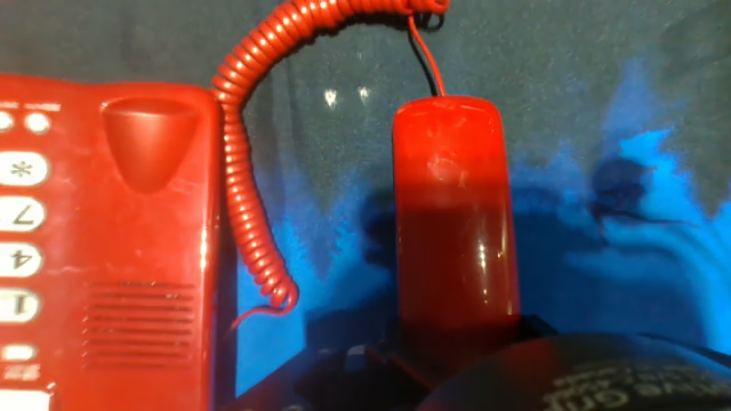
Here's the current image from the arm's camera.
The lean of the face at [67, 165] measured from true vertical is 76°.
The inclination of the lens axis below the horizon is 82°.
